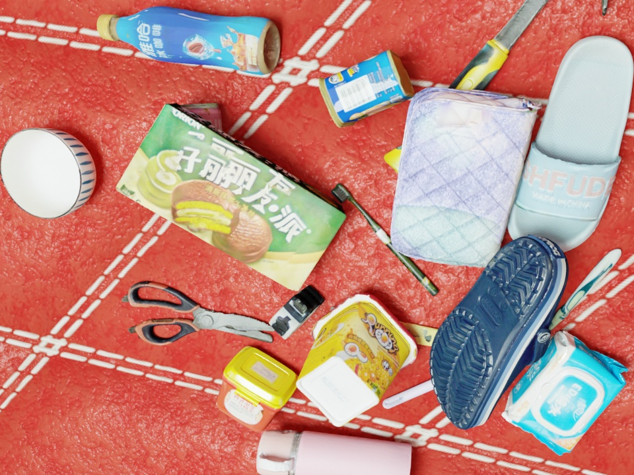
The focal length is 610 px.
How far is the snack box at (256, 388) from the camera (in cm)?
80.7
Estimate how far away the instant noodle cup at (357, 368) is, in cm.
72.9
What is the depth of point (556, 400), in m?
0.697
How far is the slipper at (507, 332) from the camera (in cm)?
70.3
